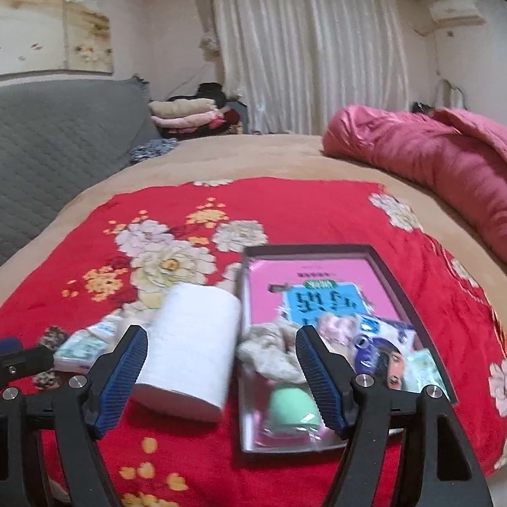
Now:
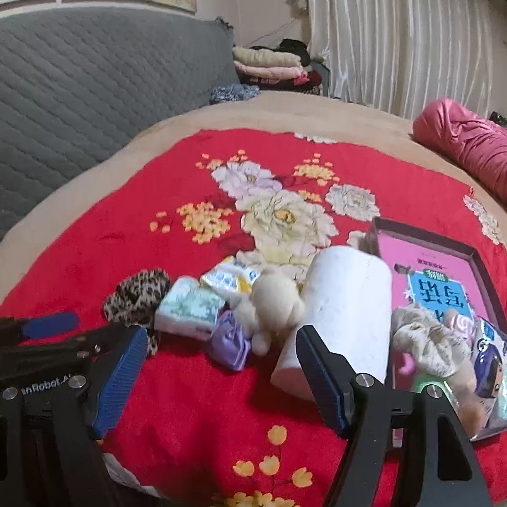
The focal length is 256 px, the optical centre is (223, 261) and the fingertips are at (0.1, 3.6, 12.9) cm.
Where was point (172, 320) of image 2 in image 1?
[63, 361]
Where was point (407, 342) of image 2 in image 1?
[246, 357]
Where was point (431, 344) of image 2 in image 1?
[278, 354]
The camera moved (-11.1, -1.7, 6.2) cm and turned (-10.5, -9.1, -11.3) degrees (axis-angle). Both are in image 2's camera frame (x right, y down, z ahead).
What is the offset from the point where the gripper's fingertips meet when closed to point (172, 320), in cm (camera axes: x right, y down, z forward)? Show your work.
In image 1: (63, 361)
Lens distortion: too large to triangulate
Depth ≈ 21.1 cm
Right of the camera ≈ -4.4 cm
Down from the camera ≈ 5.0 cm
Offset = (right, down, depth) - fingertips = (-4.4, 5.0, 21.1) - (0.1, 3.6, 12.9) = (-4.5, 1.4, 8.2) cm
Between the fingers? no
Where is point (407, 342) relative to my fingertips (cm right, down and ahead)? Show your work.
In image 1: (246, 357)
Lens distortion: too large to triangulate
Depth ≈ 16.6 cm
Right of the camera ≈ 15.4 cm
Down from the camera ≈ 6.8 cm
Offset = (right, down, depth) - fingertips = (15.4, 6.8, 16.6) - (0.1, 3.6, 12.9) = (15.3, 3.2, 3.7) cm
Between the fingers? no
